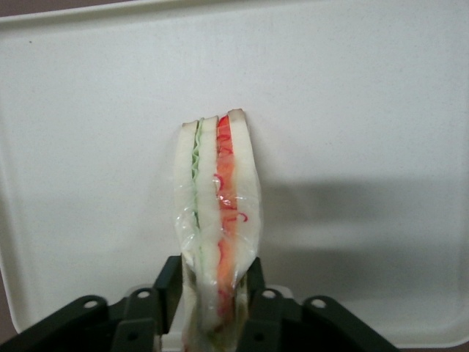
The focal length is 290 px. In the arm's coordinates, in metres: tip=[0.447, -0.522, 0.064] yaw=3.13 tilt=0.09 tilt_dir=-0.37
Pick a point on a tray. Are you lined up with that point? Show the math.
Tray: pixel (350, 88)
Spot straight below the gripper: (215, 270)
Gap right in the image ≈ 0.089 m
Gap up in the image ≈ 0.110 m
Image right, in the arm's axes = (cos(yaw), sin(yaw)) = (cos(3.13), sin(3.13)) = (-1.000, 0.012)
Image up, in the arm's axes = (-sin(yaw), cos(yaw)) = (-0.012, -1.000)
Move = gap right · image right + gap up · image up = 0.089 · (-1.000, 0.012) + 0.110 · (-0.012, -1.000) = (-0.090, -0.109) m
Target = tip + move = (0.447, -0.522) + (-0.090, -0.109) = (0.357, -0.631) m
Length of the move = √((-0.090)² + (-0.109)²) = 0.141 m
Lined up (within 0.02 m)? 0.141 ≥ 0.02, so no
